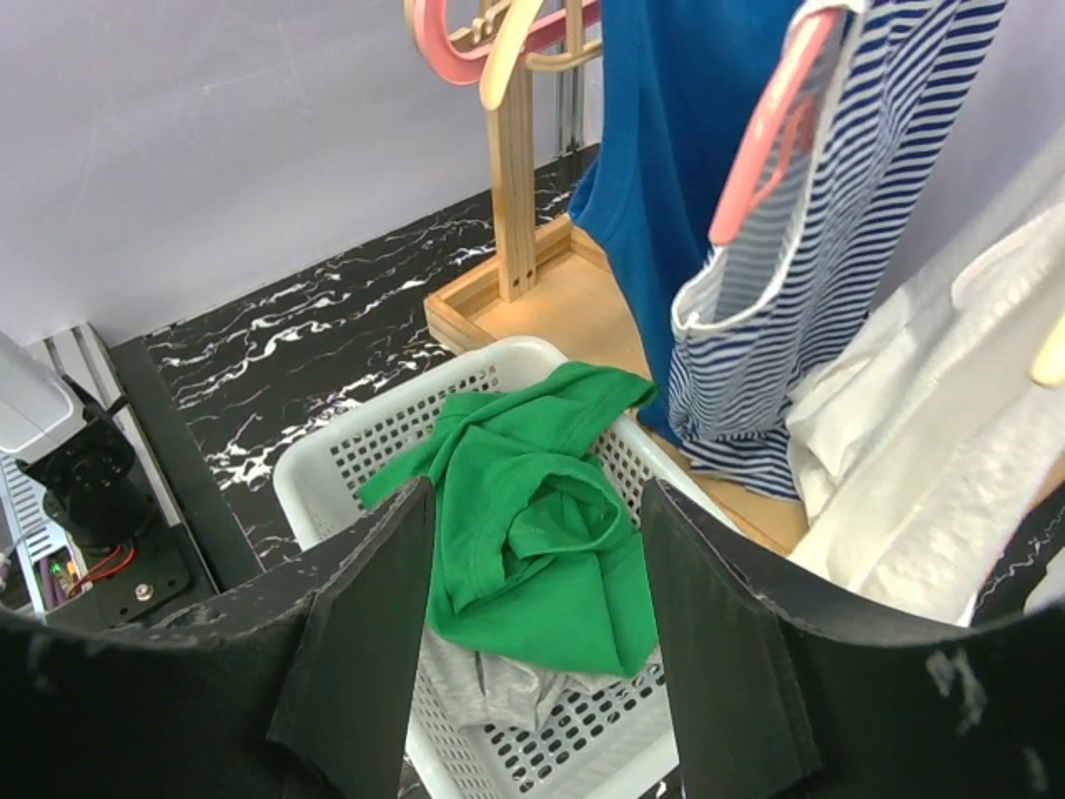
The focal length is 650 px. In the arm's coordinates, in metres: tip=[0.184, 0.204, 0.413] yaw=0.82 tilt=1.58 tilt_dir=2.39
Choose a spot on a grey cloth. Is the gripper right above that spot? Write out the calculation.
Grey cloth: pixel (483, 689)
Where the gripper would land: below the image
Offset right in the image ~ -0.046 m
Offset up in the image ~ 0.070 m
Image right, in the arm's axes = (cos(yaw), sin(yaw)) = (cos(0.82), sin(0.82)) = (0.682, 0.731)
Image up, in the arm's axes = (-sin(yaw), cos(yaw)) = (-0.731, 0.682)
Move = offset right * image right + offset up * image up = -0.046 * (0.682, 0.731) + 0.070 * (-0.731, 0.682) = (-0.083, 0.014) m
Goal = tip + move = (0.184, 0.204) + (-0.083, 0.014) = (0.101, 0.218) m
Length of the move = sqrt((-0.083)**2 + 0.014**2) = 0.084 m
Lined up (within 0.02 m)? 0.084 >= 0.02, so no
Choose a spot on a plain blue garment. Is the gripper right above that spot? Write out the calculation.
Plain blue garment: pixel (689, 65)
Where the gripper would land: below the image
Offset right in the image ~ 0.095 m
Offset up in the image ~ 0.340 m
Image right, in the arm's axes = (cos(yaw), sin(yaw)) = (cos(0.82), sin(0.82)) = (0.682, 0.731)
Image up, in the arm's axes = (-sin(yaw), cos(yaw)) = (-0.731, 0.682)
Move = offset right * image right + offset up * image up = 0.095 * (0.682, 0.731) + 0.340 * (-0.731, 0.682) = (-0.184, 0.301) m
Goal = tip + move = (0.184, 0.204) + (-0.184, 0.301) = (0.000, 0.505) m
Length of the move = sqrt((-0.184)**2 + 0.301**2) = 0.353 m
Lined up (within 0.02 m)? 0.353 >= 0.02, so no
